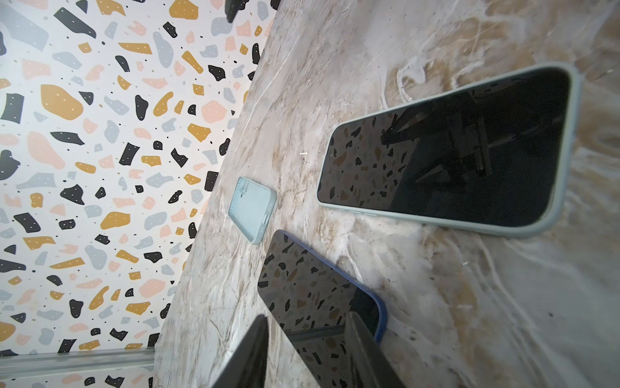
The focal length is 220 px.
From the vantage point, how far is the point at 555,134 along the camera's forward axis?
0.299 feet

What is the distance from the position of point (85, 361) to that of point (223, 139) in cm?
65.9

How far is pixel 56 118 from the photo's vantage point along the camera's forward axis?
45.2 cm

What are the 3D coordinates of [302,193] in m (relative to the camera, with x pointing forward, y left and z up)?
(0.241, 0.005, 0.008)

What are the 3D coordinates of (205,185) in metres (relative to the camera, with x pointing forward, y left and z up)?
(0.625, 0.291, 0.045)

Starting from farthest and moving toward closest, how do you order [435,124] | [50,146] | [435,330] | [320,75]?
1. [50,146]
2. [320,75]
3. [435,124]
4. [435,330]

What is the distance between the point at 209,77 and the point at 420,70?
0.564 m

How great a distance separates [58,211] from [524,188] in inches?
30.07

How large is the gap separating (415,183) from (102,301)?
79.4 cm

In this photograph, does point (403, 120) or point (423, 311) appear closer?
point (423, 311)

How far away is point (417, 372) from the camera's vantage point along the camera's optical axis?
112 millimetres

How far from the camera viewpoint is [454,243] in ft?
0.377

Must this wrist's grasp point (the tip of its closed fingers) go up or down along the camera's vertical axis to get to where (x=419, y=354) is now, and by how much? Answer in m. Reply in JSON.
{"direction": "down", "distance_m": 0.024}

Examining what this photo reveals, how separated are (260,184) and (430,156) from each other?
0.238 m

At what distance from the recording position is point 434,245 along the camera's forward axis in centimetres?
12.2

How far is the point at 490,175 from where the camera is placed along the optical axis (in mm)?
104

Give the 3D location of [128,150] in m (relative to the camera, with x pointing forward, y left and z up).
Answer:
(0.523, 0.429, 0.115)

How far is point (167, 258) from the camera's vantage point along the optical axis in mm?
627

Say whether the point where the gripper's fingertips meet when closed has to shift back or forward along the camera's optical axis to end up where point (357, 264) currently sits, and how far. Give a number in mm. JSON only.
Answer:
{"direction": "forward", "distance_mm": 65}

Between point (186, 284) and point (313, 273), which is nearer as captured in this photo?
point (313, 273)

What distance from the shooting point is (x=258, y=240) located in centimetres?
28.7

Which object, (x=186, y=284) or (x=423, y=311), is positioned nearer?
(x=423, y=311)

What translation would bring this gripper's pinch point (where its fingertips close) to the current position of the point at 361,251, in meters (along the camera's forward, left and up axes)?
(0.065, -0.041, 0.016)

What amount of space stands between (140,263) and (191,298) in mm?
247

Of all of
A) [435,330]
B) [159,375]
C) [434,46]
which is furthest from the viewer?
[159,375]

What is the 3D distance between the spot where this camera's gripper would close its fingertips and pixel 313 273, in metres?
0.088

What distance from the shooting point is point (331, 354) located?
148 millimetres
